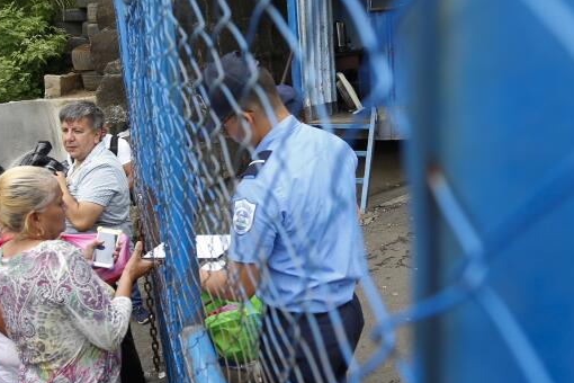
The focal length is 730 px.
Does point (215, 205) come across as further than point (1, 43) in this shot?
No

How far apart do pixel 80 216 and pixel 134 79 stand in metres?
0.99

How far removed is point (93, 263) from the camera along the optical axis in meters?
3.15

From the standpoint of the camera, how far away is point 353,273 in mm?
2285

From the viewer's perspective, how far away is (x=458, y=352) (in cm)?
45

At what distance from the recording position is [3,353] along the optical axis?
2638 mm

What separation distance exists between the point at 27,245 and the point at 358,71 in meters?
6.28

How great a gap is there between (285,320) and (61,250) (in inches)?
29.6

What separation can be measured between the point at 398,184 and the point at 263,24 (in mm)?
2095

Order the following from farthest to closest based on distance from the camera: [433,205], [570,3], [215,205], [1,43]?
[1,43], [215,205], [433,205], [570,3]

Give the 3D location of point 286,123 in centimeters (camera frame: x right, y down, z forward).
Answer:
(0, -18, 199)

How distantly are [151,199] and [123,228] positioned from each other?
1.18 meters

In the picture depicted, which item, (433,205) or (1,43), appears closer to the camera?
(433,205)

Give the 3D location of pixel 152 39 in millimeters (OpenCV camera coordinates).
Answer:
(-377, -422, 2049)

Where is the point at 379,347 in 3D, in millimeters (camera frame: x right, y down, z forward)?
(74, 125, 576)

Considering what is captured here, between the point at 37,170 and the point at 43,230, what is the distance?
201mm

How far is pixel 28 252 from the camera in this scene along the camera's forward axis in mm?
2287

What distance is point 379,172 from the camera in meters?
7.51

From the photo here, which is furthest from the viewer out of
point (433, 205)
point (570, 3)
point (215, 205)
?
point (215, 205)

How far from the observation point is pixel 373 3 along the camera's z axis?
8020 millimetres

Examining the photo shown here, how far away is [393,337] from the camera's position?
0.56m

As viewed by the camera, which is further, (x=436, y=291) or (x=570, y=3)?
(x=436, y=291)

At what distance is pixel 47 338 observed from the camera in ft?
7.53
